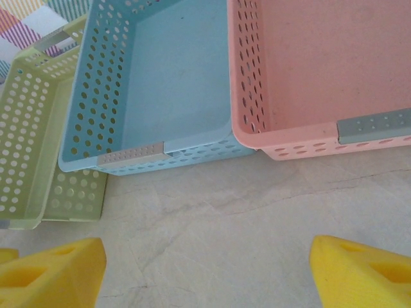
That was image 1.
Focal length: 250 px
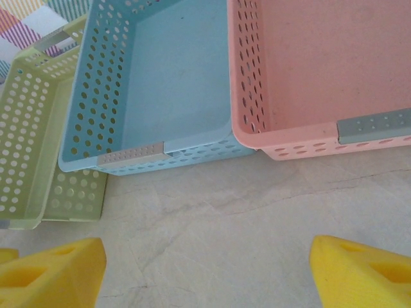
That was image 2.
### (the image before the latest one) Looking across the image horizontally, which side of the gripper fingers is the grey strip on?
right

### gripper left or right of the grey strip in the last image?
left

